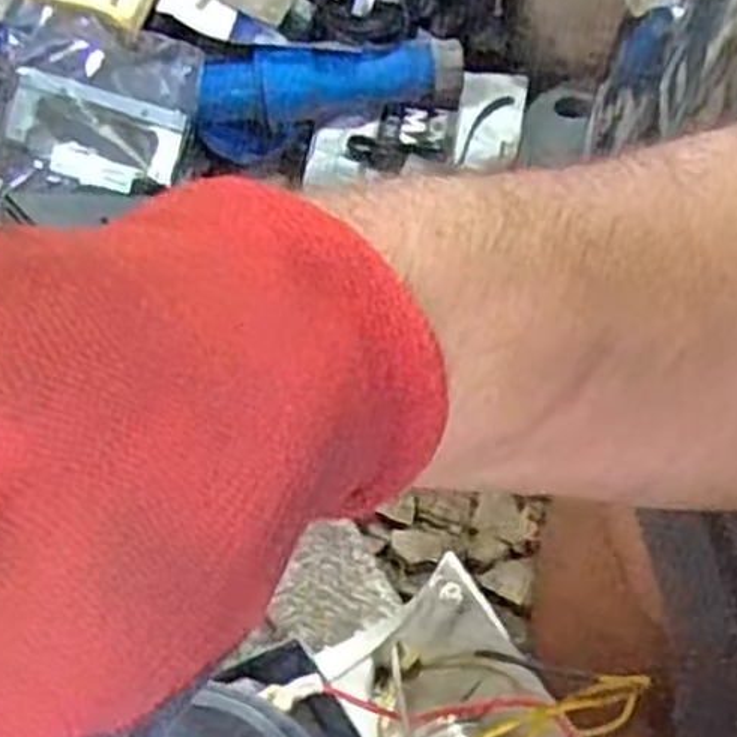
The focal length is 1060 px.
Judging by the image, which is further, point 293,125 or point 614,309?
point 293,125

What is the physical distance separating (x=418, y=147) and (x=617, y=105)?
223 mm

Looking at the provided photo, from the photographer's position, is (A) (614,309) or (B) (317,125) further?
(B) (317,125)

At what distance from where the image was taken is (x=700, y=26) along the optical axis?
109.6cm

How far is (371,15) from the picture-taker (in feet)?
3.575

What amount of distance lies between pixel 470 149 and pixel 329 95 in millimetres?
146

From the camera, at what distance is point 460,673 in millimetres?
389

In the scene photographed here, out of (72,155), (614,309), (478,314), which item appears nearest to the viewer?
(478,314)

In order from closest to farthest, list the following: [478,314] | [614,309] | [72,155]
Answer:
[478,314], [614,309], [72,155]

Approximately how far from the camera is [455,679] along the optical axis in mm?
388

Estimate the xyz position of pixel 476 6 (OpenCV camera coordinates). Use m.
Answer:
(0.110, -0.371, 1.132)

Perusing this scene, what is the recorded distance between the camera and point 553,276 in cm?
18.8

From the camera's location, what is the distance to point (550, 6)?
1124 mm

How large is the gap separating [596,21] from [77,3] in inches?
20.44

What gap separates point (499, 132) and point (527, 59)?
167mm

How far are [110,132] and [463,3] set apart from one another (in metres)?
0.398

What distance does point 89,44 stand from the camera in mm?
1001

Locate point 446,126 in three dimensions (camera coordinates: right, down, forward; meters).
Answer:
(0.075, -0.233, 1.057)

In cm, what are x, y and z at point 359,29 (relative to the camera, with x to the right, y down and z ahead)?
(-1.0, -33.1, 106.8)

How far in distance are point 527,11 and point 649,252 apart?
99.5 centimetres

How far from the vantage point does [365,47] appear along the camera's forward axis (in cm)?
105.2

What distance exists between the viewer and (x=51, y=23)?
1.000m
